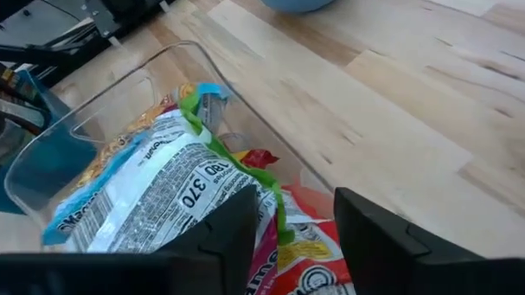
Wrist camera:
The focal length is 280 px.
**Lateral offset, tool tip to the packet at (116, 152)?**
left: 104 mm

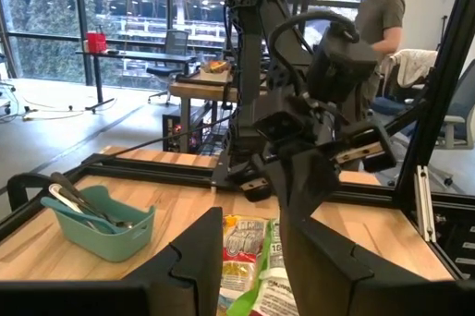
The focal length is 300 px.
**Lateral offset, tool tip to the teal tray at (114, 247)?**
left: 176 mm

